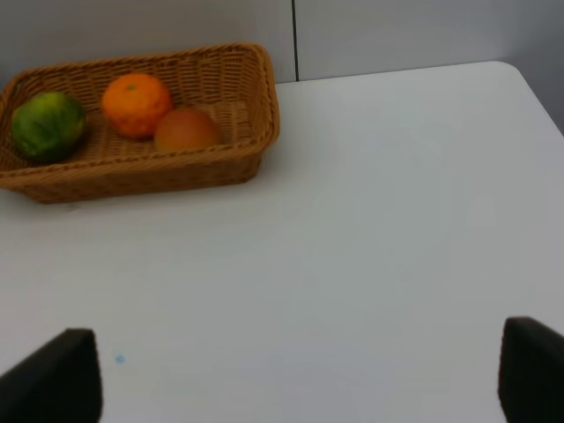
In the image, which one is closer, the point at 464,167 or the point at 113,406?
the point at 113,406

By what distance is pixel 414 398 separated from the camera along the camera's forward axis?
382 mm

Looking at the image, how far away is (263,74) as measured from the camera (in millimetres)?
569

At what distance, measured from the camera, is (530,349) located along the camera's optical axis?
105mm

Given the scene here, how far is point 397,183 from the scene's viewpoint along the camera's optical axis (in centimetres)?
53.3

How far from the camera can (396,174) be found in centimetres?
54.3

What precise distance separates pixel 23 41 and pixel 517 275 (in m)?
0.56

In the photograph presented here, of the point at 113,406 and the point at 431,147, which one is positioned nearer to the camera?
the point at 113,406

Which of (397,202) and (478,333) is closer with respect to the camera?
(478,333)

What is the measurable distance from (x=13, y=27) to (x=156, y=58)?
0.511ft

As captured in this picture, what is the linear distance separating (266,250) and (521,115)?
0.33m

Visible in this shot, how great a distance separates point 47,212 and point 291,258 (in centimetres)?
25.9

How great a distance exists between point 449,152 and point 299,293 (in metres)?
0.23

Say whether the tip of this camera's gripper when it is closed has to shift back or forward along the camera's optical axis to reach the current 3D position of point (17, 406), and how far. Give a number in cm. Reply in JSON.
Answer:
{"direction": "back", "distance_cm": 3.2}

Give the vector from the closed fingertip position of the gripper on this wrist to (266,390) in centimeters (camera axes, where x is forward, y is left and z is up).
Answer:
(27.6, 1.5, -9.9)

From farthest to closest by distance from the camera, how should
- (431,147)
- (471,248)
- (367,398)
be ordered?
(431,147)
(471,248)
(367,398)

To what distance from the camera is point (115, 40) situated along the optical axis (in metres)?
0.61

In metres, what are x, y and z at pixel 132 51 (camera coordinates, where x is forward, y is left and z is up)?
(0.618, 0.171, 0.189)

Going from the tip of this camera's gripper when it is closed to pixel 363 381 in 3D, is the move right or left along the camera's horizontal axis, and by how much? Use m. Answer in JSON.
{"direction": "right", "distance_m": 0.057}

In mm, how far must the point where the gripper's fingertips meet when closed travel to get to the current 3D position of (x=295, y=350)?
306

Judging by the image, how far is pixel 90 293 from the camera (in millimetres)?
471

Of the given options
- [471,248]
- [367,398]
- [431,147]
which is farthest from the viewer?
[431,147]

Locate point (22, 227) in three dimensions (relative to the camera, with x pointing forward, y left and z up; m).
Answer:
(0.533, 0.256, -0.012)

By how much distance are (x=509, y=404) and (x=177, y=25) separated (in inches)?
22.38

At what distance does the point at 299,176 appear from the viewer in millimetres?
552

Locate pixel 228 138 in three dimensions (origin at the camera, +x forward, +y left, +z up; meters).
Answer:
(0.588, 0.057, 0.085)

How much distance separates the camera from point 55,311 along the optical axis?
461 millimetres
